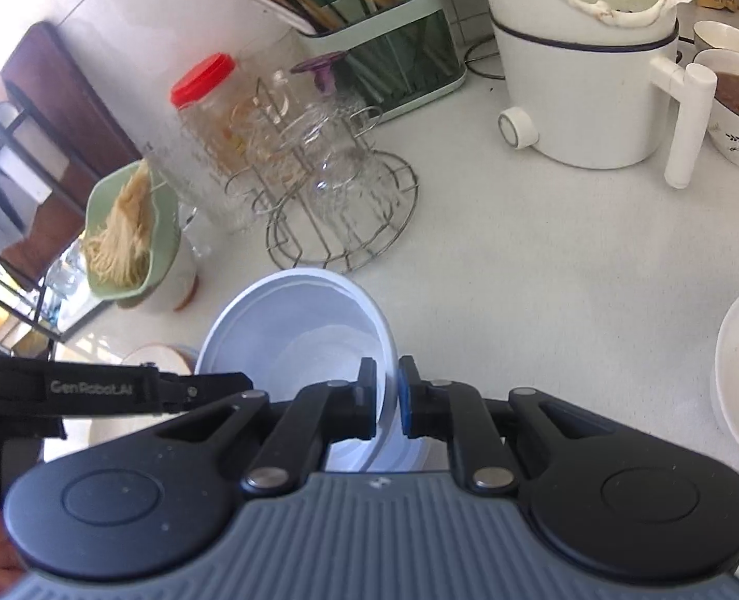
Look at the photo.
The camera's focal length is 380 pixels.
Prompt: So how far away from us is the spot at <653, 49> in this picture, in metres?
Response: 0.169 m.

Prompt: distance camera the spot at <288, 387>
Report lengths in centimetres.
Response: 19.6 cm.

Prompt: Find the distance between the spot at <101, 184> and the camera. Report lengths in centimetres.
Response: 34.4 cm.

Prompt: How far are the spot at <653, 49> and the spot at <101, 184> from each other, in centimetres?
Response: 54.0 cm.

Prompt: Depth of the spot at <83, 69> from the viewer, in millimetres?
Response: 340 mm.

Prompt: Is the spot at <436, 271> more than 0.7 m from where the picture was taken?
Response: No.

